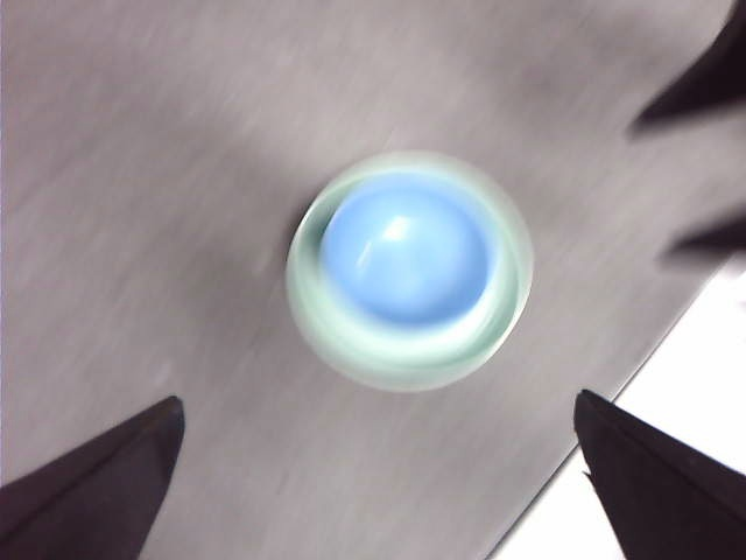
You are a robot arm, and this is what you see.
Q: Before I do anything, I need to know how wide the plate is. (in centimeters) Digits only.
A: 20.1
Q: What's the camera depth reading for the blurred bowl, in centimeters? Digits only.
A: 47.3
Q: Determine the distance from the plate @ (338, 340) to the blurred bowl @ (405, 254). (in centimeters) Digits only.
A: 9.6
